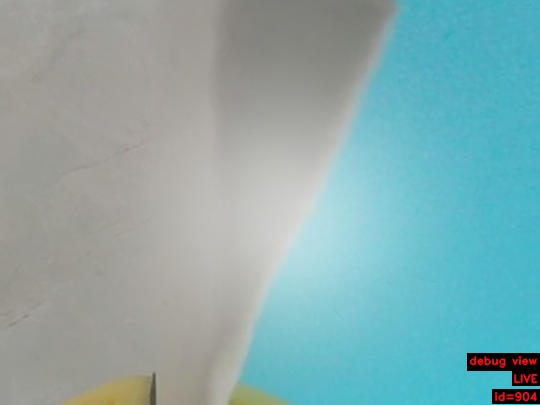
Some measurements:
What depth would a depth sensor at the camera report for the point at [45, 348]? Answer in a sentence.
Its depth is about 0.224 meters.
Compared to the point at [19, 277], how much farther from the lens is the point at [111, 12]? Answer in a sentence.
The gap is 0.073 meters.
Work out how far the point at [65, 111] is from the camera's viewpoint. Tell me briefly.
0.268 meters from the camera.
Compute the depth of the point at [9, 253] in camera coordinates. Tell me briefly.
0.232 meters from the camera.
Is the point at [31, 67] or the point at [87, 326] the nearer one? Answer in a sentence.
The point at [87, 326] is nearer the lens.
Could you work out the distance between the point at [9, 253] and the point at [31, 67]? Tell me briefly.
~0.086 meters
